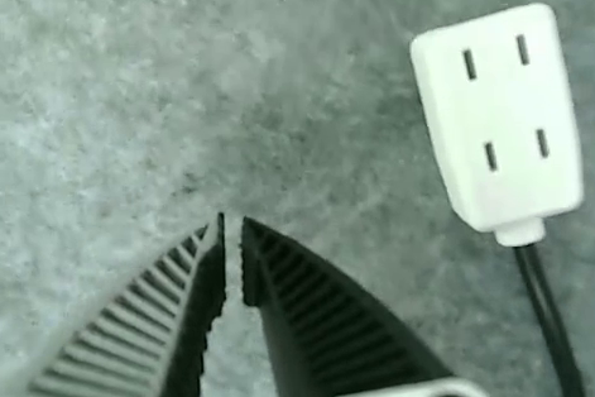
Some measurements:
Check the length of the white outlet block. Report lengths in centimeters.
5.1cm.

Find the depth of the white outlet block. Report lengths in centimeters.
11.9cm.

